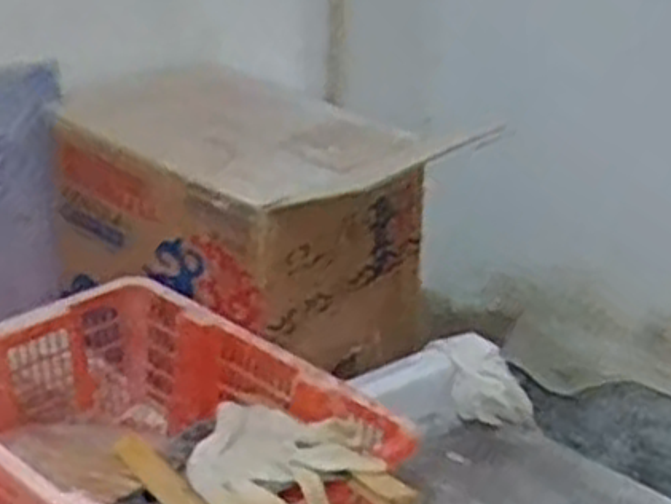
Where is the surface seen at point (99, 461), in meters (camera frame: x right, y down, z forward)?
(-0.187, 0.166, 0.874)

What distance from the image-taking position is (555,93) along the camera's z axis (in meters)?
1.131

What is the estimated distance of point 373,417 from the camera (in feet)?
2.773

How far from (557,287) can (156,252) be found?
0.493 metres

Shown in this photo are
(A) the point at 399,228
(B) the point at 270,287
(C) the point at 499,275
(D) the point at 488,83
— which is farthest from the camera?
(C) the point at 499,275

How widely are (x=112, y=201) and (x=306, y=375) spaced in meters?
0.297

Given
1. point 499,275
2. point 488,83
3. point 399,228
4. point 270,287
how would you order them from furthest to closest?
point 499,275
point 488,83
point 399,228
point 270,287

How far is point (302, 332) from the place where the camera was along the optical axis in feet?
3.369

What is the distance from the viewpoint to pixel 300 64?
49.06 inches

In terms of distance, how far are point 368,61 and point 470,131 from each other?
15.2cm

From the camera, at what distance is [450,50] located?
1200mm

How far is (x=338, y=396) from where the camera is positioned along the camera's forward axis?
86.6 cm

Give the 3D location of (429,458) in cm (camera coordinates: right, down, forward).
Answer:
(8.5, 18.7, 98.1)

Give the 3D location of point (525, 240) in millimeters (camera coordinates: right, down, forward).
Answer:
(222, -14, 1262)

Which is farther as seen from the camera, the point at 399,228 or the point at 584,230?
the point at 584,230

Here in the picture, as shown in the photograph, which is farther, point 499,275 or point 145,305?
point 499,275

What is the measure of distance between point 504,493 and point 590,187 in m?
0.368

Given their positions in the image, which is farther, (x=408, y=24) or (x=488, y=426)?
(x=408, y=24)

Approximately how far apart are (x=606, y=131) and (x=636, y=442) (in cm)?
40.7

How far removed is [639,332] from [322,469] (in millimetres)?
622

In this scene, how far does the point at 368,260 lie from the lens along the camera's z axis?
1030 millimetres

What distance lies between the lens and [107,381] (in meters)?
1.057

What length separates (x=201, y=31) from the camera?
4.159 ft
